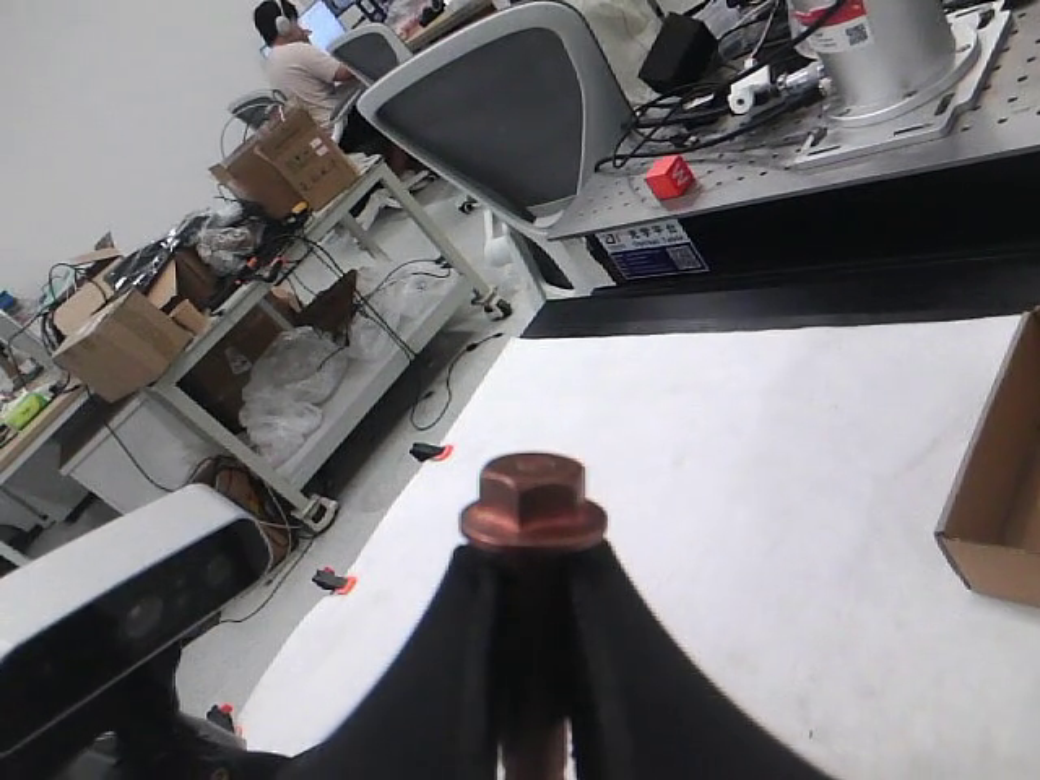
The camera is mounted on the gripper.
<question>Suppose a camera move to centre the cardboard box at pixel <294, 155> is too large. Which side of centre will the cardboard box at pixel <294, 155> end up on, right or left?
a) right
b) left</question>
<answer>a</answer>
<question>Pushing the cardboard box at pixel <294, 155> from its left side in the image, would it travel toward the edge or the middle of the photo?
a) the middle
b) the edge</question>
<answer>a</answer>
